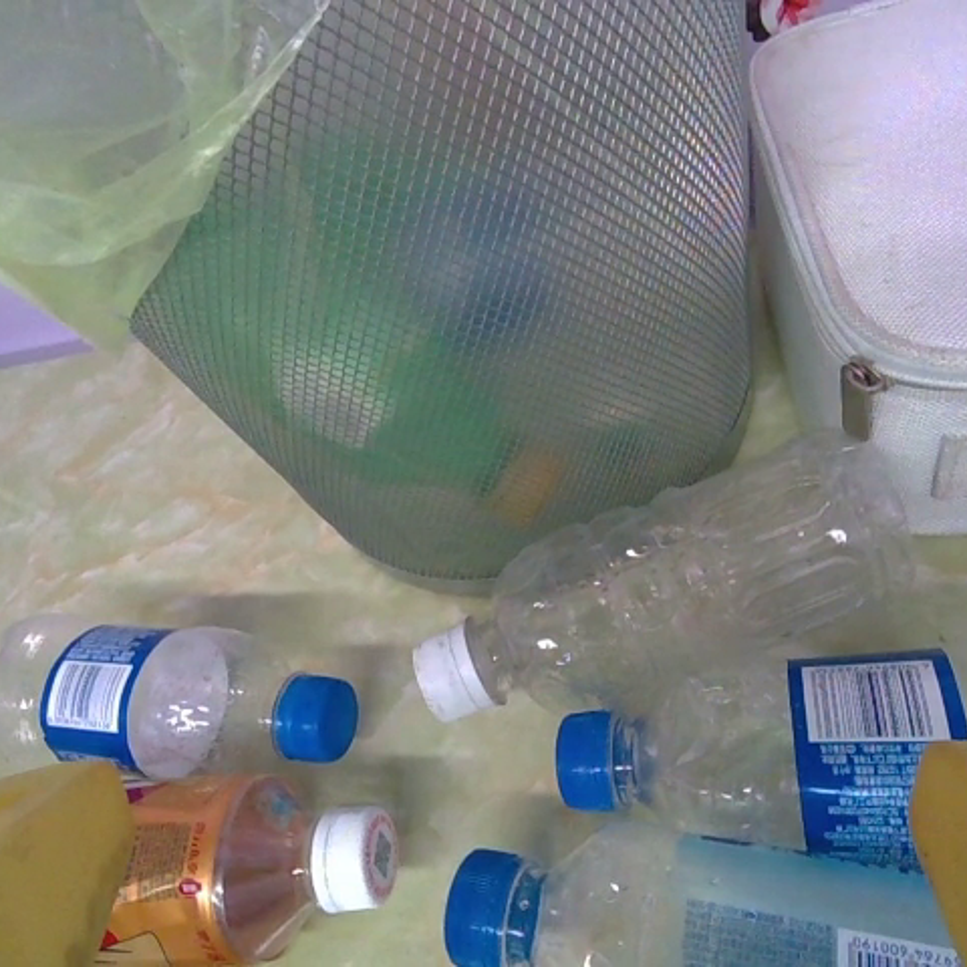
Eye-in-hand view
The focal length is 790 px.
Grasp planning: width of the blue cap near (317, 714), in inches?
Around 1.2 inches
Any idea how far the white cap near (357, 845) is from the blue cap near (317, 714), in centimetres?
Around 5.1 centimetres
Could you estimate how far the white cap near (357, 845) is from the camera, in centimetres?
Around 23.6 centimetres
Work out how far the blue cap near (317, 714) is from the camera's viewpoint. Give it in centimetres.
Around 27.2 centimetres
